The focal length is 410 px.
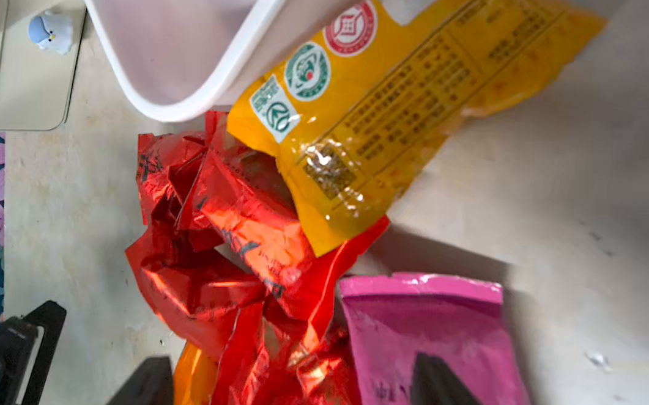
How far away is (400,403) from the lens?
13.1 centimetres

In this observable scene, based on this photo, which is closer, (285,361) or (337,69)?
(337,69)

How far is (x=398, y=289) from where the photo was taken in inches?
5.99

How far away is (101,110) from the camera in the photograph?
0.960 ft

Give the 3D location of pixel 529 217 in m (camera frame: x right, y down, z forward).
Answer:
(0.063, 0.003, 0.140)

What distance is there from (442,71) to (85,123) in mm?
306

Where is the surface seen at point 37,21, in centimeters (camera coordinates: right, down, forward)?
(-21.4, -12.6, 26.9)

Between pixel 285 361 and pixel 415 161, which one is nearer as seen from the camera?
pixel 415 161

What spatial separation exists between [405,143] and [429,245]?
62 mm

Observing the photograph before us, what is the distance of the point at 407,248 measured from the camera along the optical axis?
16.5cm

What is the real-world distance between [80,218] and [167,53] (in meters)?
0.226

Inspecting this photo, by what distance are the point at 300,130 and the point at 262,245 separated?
0.049 m

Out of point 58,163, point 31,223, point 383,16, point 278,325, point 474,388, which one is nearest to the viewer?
point 383,16

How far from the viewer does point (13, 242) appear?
0.439 m

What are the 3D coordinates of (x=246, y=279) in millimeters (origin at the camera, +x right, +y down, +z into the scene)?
(-33, 29, 175)

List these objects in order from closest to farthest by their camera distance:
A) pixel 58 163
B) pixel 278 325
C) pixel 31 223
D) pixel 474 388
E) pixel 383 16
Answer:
1. pixel 383 16
2. pixel 474 388
3. pixel 278 325
4. pixel 58 163
5. pixel 31 223

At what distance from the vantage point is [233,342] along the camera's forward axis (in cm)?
16.5

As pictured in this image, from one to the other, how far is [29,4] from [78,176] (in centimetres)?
13.0

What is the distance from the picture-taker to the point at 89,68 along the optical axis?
300mm

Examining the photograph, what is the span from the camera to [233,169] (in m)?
0.151

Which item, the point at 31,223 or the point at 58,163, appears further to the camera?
the point at 31,223

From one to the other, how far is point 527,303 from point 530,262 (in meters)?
0.013

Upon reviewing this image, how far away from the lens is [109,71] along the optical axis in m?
0.282
